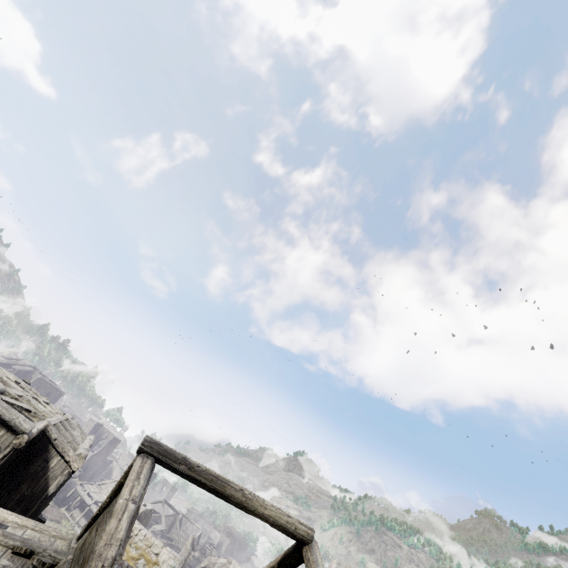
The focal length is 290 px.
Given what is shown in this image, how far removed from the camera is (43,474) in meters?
12.2

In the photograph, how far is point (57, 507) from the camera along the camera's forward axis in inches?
1452

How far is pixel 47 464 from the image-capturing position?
40.6 feet

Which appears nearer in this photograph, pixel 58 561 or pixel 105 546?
pixel 105 546

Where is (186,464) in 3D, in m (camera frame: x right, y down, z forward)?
(-2.43, 4.47, 7.21)

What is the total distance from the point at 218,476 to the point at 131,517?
2.47 meters

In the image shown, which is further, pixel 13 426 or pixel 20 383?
pixel 20 383

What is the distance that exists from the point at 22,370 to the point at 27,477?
4918 centimetres

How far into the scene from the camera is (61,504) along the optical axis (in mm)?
37706

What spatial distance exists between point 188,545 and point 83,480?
38.4m

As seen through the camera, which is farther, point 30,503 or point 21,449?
point 30,503

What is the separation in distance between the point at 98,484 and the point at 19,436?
42.0m

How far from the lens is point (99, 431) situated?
204 ft

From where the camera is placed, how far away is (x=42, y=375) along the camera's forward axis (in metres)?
50.3

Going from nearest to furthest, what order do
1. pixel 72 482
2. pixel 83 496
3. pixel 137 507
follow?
pixel 137 507
pixel 83 496
pixel 72 482

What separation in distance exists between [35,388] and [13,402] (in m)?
50.9

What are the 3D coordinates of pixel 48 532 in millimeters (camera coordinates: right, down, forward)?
(-7112, 7459, 8726)

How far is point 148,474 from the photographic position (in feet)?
21.0

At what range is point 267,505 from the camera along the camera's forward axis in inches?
295

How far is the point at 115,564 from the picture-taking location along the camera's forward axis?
14.1 ft

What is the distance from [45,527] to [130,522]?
257 inches

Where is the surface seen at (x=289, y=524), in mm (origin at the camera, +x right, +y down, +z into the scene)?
(129, 6166, 7453)

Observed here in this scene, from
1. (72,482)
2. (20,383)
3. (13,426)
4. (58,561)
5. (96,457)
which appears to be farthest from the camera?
(96,457)
